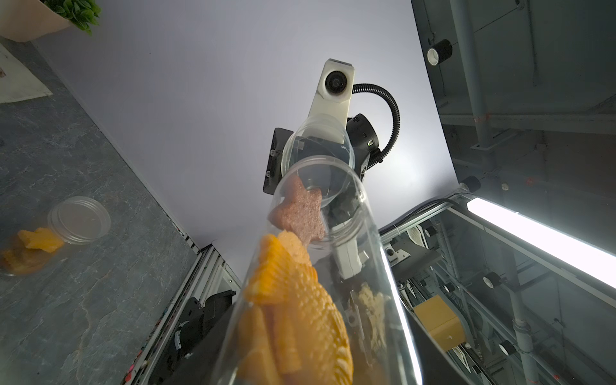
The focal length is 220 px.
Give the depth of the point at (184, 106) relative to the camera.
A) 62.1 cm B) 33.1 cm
A
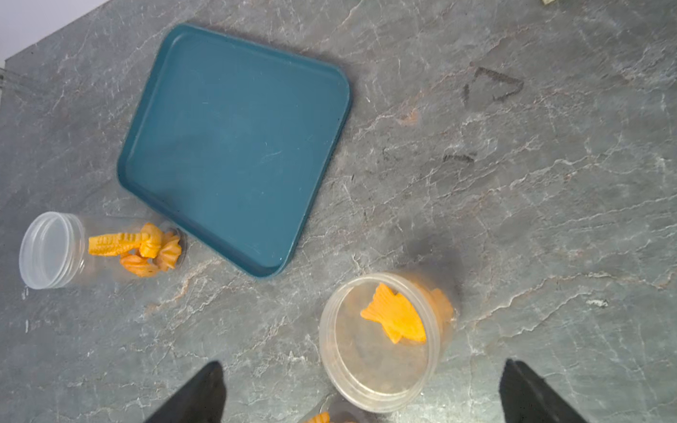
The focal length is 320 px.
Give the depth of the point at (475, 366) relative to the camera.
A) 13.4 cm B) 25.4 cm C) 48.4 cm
B
